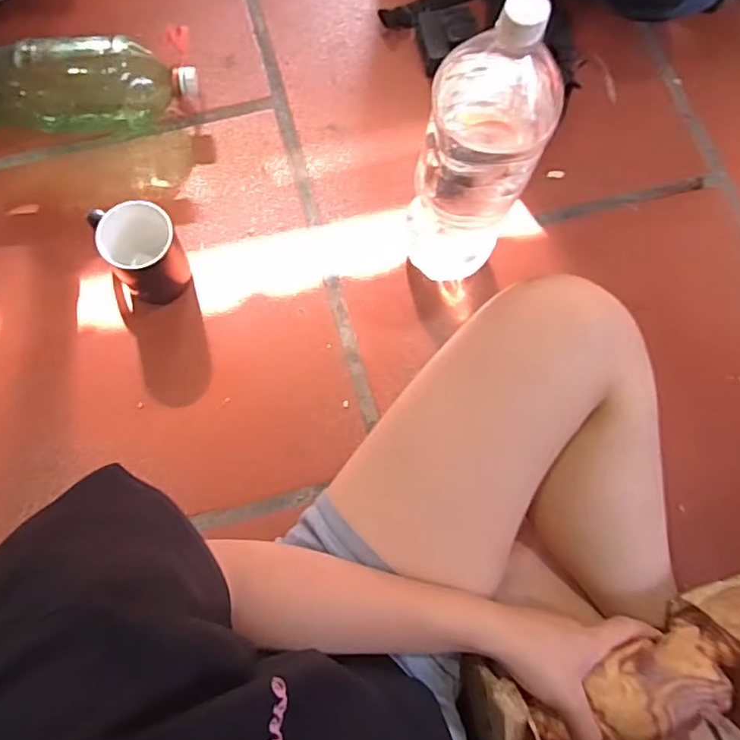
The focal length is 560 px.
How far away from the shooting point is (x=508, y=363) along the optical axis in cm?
44.8

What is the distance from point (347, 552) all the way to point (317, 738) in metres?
0.18

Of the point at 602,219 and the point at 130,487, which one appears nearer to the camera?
the point at 130,487

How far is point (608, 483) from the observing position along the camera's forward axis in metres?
0.50

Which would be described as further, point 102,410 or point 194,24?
point 194,24

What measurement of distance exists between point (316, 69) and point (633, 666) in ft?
2.55

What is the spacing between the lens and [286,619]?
14.78 inches

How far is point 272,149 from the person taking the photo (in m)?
0.73

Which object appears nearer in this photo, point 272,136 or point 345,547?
point 345,547

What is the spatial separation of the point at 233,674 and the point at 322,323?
48.6cm

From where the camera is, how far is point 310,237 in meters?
0.70

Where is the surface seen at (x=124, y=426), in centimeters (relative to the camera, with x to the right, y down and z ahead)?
(-27.8, 6.4, 60.4)

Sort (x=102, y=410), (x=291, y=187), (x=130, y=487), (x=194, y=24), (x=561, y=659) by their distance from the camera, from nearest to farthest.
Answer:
(x=130, y=487), (x=561, y=659), (x=102, y=410), (x=291, y=187), (x=194, y=24)

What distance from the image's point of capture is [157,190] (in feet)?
2.28

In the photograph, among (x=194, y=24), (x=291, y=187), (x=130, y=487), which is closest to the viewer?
(x=130, y=487)

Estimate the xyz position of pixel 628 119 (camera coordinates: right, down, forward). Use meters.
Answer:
(0.335, -0.331, 0.789)

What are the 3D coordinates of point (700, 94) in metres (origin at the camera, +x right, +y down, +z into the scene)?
(0.439, -0.372, 0.816)

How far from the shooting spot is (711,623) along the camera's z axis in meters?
0.48

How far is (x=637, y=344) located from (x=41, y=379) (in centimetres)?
61.3

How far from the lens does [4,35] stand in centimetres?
73.3

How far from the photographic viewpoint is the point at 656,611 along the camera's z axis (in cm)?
52.8

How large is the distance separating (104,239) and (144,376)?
0.16 m

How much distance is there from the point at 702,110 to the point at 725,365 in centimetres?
36.5
